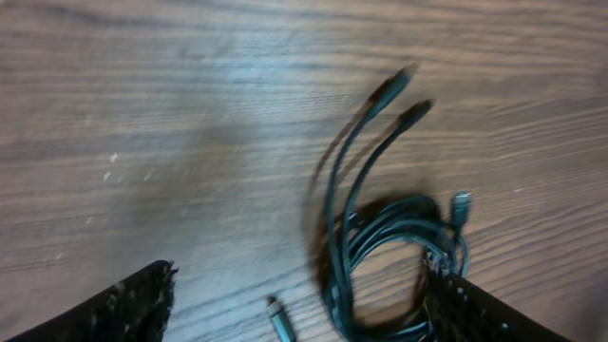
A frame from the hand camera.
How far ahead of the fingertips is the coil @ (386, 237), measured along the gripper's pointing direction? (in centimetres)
8.7
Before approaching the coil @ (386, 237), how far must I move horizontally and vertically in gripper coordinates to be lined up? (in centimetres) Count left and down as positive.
-5.2, 5.1
